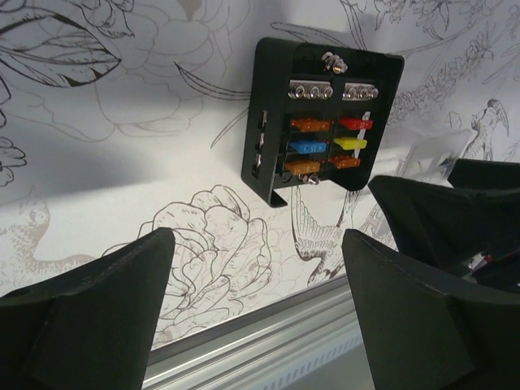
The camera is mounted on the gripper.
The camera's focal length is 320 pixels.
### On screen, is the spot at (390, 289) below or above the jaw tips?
below

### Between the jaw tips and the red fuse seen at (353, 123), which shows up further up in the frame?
the red fuse seen at (353, 123)

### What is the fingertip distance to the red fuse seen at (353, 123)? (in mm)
roughly 95 millimeters

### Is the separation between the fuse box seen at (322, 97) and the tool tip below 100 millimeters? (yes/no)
yes

